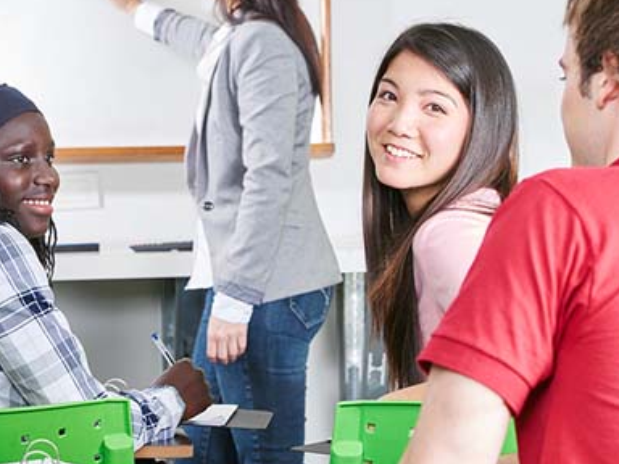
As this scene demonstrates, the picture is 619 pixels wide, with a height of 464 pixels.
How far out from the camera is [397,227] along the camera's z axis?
2210mm

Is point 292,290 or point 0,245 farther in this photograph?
point 292,290

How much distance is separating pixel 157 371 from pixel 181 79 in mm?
890

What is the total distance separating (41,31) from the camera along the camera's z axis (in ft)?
12.5

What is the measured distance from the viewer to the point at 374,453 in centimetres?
164

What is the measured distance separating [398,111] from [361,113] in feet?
6.07

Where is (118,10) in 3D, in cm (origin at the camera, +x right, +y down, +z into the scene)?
(-57, -66, 386)

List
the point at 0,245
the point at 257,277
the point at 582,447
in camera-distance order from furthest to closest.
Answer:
the point at 257,277 → the point at 0,245 → the point at 582,447

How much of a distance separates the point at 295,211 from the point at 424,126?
3.00 ft

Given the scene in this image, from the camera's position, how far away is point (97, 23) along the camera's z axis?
384 centimetres

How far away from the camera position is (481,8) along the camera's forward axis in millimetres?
4023

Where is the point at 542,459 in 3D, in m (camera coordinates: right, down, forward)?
(0.21, 0.20, 1.17)

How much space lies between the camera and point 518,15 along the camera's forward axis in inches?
159

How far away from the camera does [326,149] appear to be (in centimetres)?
392

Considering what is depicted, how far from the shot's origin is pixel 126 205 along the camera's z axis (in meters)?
3.85

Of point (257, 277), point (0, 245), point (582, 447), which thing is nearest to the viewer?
point (582, 447)

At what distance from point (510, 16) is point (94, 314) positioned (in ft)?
5.14

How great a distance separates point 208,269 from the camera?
3043 millimetres

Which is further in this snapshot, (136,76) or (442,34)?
(136,76)

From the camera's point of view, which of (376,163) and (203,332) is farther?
(203,332)

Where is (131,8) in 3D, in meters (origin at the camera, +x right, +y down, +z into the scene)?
(-0.53, -0.66, 3.85)

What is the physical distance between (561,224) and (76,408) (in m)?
0.78

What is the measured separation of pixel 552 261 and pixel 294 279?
182 centimetres
